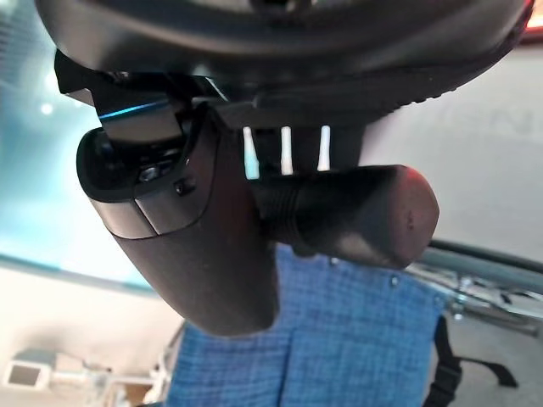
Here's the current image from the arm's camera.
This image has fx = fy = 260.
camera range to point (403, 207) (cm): 7.1
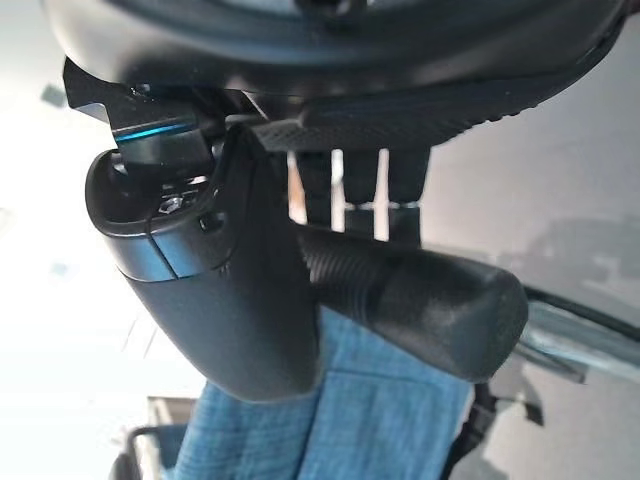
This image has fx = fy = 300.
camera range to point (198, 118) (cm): 5.3
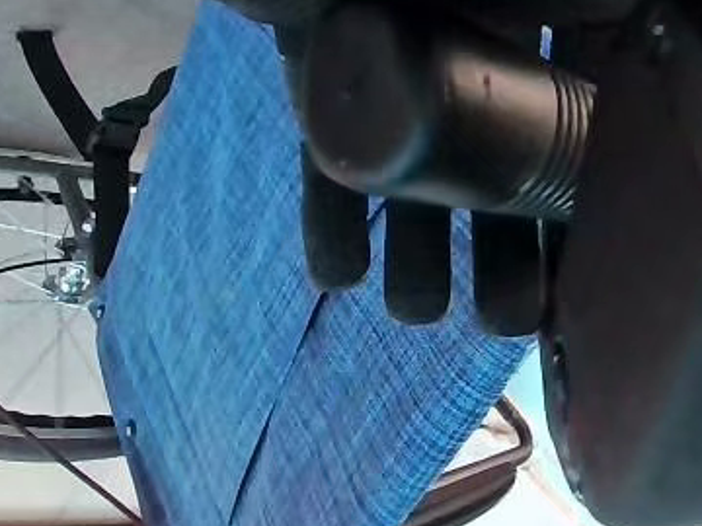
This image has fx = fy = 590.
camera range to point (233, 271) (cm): 36.3
